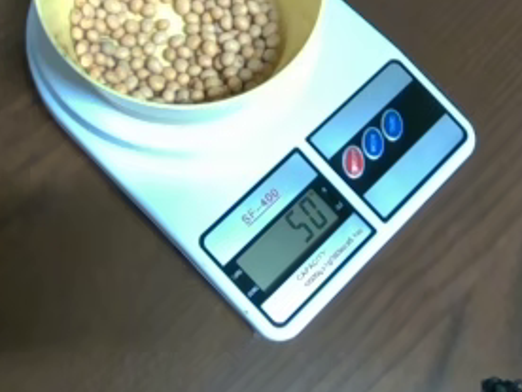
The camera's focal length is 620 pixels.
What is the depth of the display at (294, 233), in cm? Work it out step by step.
True span ≈ 5.0 cm
Endpoints: (251, 277), (325, 203)
Apparent span = √((325 - 251)² + (277 - 203)²) = 105 px
Depth = focal length · true span / apparent span = 620 · 5.0 / 105 = 29.5 cm
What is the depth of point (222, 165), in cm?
28.8
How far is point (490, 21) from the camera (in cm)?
34.7
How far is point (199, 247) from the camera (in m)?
0.28
